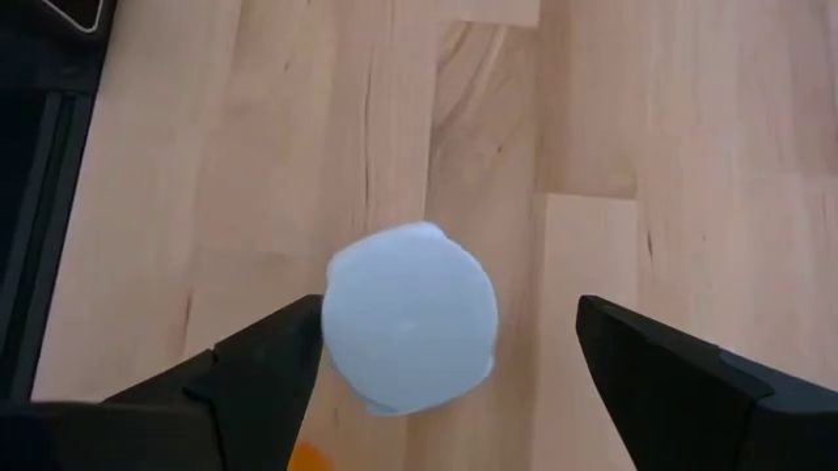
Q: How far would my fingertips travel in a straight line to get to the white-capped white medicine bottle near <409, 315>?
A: Around 2.3 centimeters.
